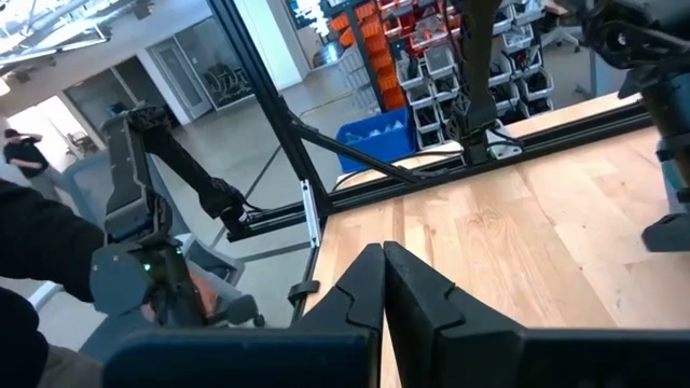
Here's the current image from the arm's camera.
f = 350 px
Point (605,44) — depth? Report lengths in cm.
About 31.0 centimetres.
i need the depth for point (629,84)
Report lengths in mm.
I'd say 322 millimetres.
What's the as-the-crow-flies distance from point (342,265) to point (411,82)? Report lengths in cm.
Just about 183.5 centimetres.
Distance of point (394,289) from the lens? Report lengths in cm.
Its depth is about 8.4 centimetres.
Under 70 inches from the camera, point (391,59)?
No
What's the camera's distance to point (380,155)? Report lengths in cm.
It's about 239.7 centimetres away.
